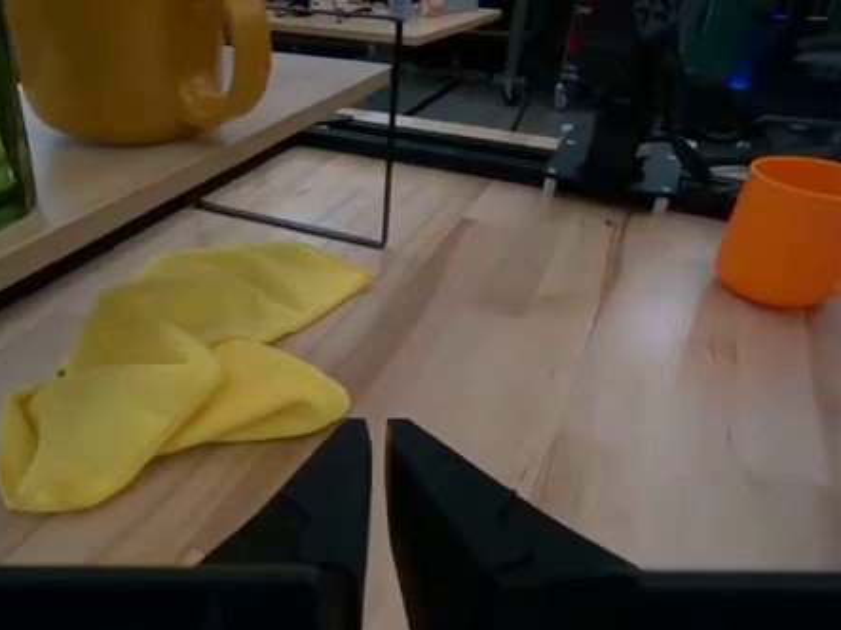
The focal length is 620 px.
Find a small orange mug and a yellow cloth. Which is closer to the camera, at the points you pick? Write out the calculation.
Small orange mug: at (813, 202), depth ≈ 41.3 cm
Yellow cloth: at (171, 382), depth ≈ 31.3 cm
Depths: 31.3 < 41.3
Answer: yellow cloth
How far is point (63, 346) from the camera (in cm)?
42.0
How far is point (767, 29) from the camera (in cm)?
234.6
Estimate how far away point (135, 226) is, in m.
0.56
